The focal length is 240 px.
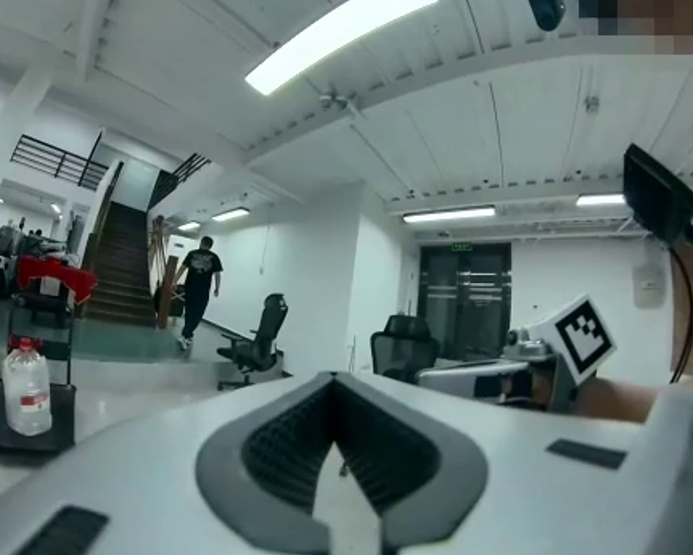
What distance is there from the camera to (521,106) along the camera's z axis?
150.2 centimetres

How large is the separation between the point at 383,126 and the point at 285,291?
265.1 cm

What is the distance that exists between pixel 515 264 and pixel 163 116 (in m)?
5.824

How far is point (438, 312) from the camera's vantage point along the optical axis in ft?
16.131

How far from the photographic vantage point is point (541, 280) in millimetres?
3877

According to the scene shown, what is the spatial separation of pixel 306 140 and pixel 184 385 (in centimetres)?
287.8

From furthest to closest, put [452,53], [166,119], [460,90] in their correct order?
[166,119], [460,90], [452,53]

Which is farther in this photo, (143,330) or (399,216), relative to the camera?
(399,216)

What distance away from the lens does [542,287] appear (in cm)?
385.1

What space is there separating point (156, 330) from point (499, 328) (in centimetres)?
603.0

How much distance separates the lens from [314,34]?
87.8 cm

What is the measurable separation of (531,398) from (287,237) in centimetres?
391.6

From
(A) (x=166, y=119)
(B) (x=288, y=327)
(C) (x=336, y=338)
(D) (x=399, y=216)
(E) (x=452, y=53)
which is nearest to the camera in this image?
(E) (x=452, y=53)

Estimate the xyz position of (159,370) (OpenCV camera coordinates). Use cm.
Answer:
(-188.8, 100.1, 204.6)

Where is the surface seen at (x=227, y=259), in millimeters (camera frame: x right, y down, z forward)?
(-2549, -352, 4850)

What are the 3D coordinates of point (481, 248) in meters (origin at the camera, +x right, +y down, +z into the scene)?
(2.760, -0.553, 4.601)

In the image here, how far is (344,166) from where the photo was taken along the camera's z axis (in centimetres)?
287.4

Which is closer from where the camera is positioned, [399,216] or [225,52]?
[225,52]

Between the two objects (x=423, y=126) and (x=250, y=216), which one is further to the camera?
(x=250, y=216)

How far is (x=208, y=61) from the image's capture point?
1.324m

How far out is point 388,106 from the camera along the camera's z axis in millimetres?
1601

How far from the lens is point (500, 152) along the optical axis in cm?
214.1

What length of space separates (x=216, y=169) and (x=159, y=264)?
277.3 centimetres
